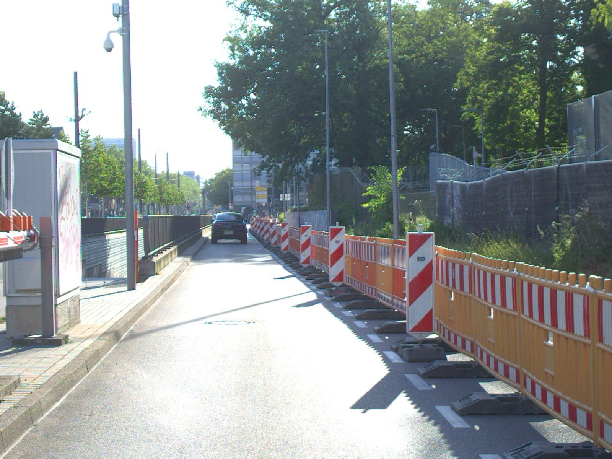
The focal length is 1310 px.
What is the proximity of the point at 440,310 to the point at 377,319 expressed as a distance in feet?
16.1

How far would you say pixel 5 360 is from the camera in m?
12.4

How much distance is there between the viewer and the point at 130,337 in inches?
605

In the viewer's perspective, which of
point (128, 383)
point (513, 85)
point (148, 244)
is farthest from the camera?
point (513, 85)

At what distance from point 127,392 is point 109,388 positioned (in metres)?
0.28

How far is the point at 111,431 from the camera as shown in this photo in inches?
364

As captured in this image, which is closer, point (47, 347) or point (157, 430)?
point (157, 430)

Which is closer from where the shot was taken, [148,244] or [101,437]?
[101,437]

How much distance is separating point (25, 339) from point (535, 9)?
2309 inches

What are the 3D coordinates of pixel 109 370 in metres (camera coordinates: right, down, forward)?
(-1.93, 1.37, 12.81)

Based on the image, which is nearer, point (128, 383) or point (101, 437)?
point (101, 437)

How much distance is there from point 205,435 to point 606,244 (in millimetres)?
13871

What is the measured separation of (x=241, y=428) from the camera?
940 centimetres

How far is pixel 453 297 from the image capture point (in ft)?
44.9

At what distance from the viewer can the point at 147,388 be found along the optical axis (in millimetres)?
11492

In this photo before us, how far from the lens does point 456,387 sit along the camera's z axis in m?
11.6

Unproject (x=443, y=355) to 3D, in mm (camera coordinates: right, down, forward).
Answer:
(1405, 1277, 13410)

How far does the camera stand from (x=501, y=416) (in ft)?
31.7

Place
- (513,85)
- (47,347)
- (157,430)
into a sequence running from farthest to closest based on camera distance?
1. (513,85)
2. (47,347)
3. (157,430)

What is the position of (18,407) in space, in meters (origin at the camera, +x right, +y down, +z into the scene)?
(-2.07, 1.28, 9.44)

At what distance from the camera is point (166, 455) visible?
837 centimetres

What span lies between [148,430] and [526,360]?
2.97 m

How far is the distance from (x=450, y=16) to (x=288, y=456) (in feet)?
241
